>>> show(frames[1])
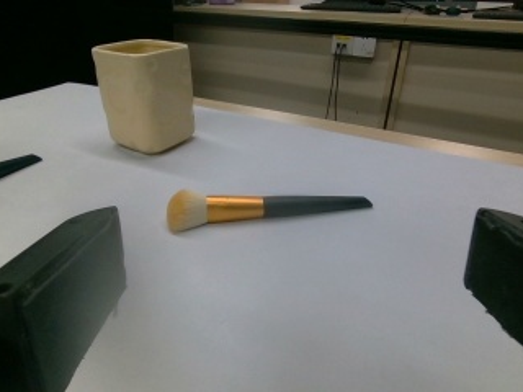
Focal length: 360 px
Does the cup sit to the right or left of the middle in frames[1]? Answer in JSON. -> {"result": "left"}
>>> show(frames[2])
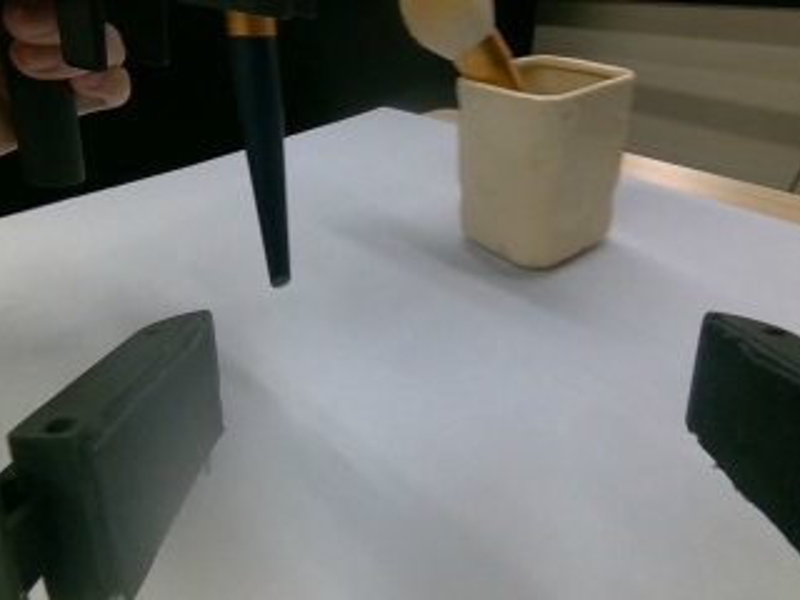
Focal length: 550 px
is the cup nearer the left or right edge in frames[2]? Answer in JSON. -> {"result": "right"}
